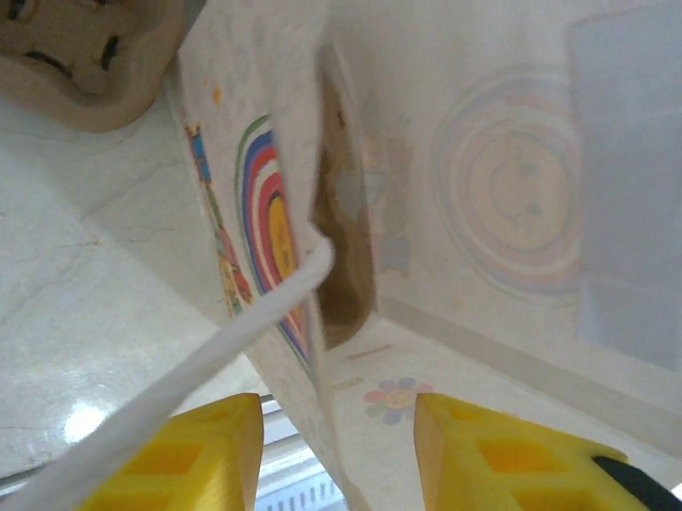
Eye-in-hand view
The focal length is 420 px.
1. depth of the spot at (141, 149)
28.8 cm
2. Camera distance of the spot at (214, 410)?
8.1 cm
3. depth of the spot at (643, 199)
14.6 cm
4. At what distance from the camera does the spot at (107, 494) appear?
5.8 cm
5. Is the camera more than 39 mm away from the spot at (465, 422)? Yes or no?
yes
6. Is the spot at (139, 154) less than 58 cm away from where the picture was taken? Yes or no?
yes
